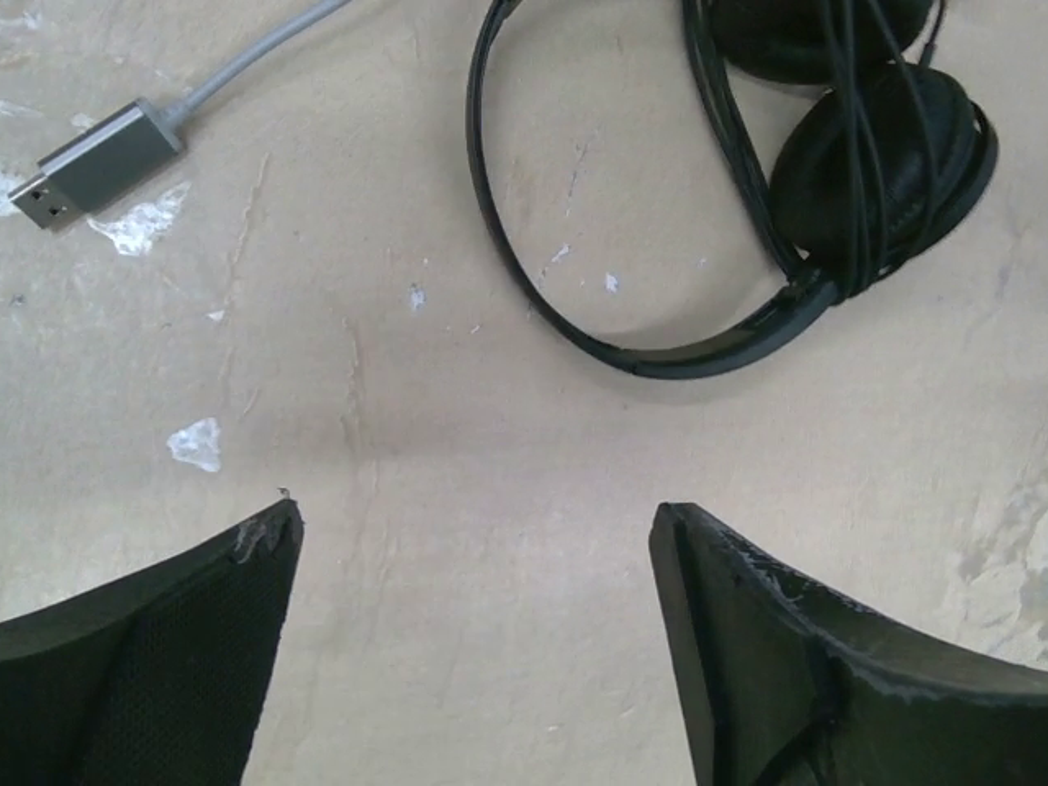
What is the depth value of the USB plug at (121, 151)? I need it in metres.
0.203
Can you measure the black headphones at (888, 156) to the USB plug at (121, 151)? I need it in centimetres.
23.1
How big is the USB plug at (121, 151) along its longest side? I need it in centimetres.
4.8
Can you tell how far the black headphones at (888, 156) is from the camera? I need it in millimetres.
217
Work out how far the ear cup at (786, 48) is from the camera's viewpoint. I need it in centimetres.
24.0
